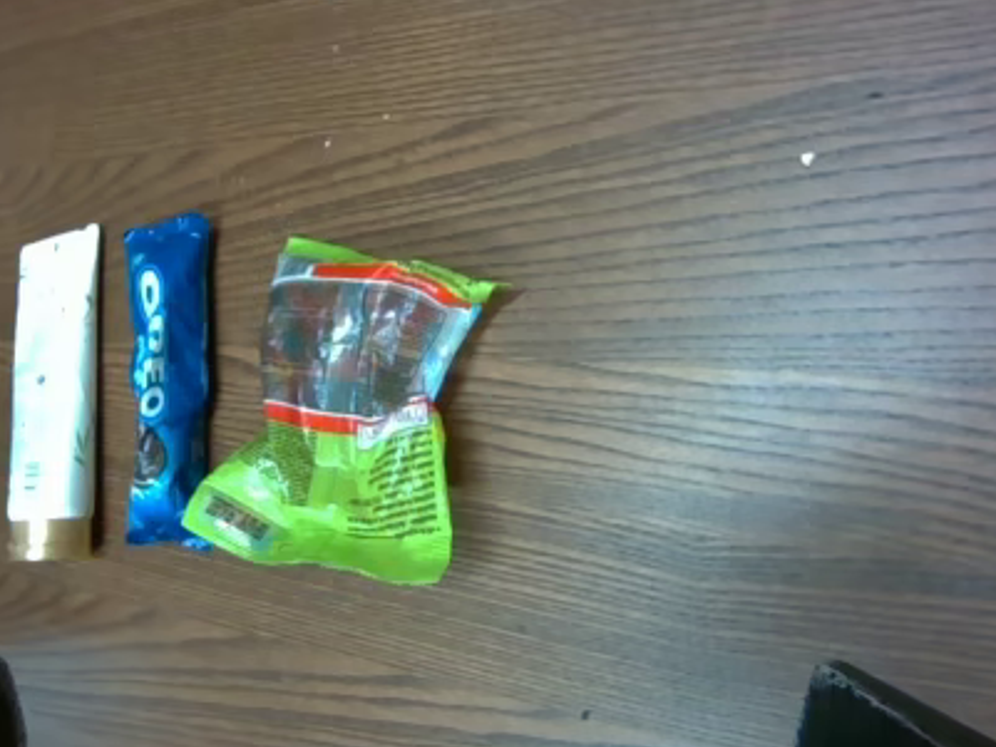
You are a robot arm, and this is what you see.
The real width of the tube located at (55,301) is roughly 5 cm.
Measured from the camera, the closer of the tube located at (55,301) and the green crinkled plastic snack bag located at (326,497) is the green crinkled plastic snack bag.
The estimated length of the tube located at (55,301) is 21 cm.
Along the camera's viewing axis, the blue Oreo pack located at (167,246) is 47 cm out.
